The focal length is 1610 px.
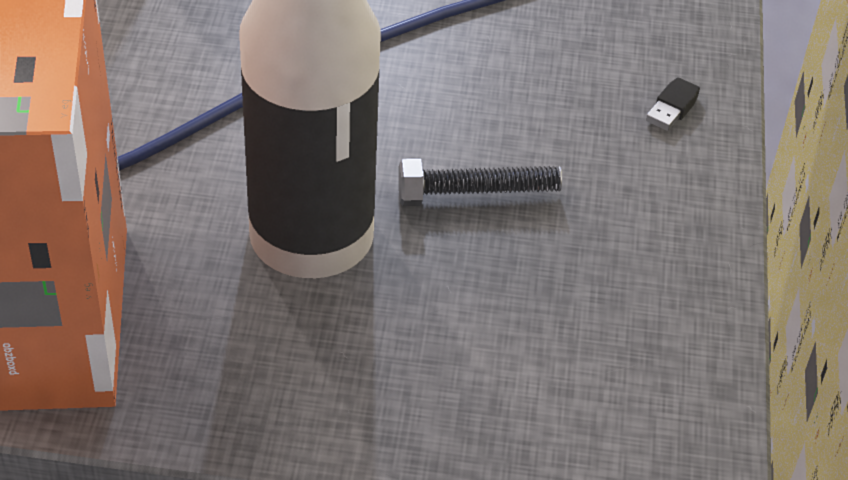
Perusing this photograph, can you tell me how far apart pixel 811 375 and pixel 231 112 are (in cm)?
80.2

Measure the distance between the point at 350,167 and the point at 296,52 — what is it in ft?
0.211

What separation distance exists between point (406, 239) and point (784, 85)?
5.023 ft

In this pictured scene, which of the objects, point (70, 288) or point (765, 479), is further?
point (765, 479)

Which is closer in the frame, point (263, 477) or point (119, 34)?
point (263, 477)

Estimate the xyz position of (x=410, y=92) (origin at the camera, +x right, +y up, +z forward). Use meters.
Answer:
(-0.006, 0.070, 0.768)

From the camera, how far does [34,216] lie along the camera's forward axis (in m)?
0.552

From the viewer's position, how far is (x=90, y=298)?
58.6 centimetres

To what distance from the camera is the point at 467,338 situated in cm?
66.8

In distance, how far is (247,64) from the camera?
2.016 feet

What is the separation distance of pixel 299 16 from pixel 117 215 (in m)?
0.128

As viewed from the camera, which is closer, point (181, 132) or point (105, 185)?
point (105, 185)

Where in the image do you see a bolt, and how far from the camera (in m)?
[472, 180], 0.711 m

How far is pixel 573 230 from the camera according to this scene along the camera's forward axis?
71.2 centimetres

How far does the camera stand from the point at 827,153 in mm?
1462

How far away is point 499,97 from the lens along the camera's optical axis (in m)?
0.769

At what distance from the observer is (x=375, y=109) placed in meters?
0.640

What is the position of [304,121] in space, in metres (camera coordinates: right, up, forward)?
(-0.046, 0.046, 0.618)
